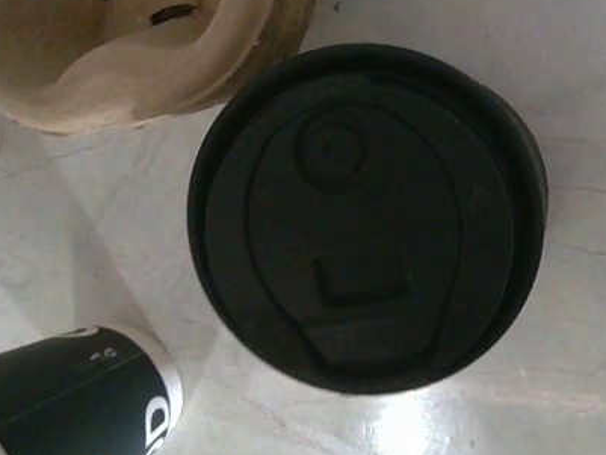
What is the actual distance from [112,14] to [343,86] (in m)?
0.11

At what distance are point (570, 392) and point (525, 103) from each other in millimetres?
102

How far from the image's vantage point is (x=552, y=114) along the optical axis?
0.19 m

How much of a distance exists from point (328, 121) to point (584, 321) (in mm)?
122

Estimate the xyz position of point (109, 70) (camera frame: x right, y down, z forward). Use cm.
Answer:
(-5.0, -4.1, 16.3)

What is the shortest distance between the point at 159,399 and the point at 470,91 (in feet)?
0.62

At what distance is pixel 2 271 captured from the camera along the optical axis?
0.998 feet

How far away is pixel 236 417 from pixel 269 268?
0.472 ft

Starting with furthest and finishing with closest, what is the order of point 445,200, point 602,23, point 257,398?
point 257,398 → point 602,23 → point 445,200

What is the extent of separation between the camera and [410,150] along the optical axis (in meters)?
0.13

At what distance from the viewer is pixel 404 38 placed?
0.663ft

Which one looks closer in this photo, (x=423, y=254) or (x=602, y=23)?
(x=423, y=254)

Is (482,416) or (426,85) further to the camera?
(482,416)

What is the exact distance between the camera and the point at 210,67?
0.496 ft

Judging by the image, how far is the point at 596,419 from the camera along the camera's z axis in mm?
198

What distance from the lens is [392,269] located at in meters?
0.14

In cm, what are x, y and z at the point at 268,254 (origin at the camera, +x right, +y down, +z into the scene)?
(-0.8, 0.7, 14.2)

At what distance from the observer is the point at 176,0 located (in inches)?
7.70

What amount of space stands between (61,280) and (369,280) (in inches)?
7.86

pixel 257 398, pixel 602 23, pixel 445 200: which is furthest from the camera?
pixel 257 398

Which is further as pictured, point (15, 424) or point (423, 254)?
point (15, 424)

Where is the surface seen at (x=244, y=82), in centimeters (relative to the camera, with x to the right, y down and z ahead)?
(-1.6, -3.9, 16.5)

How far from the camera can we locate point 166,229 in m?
0.26
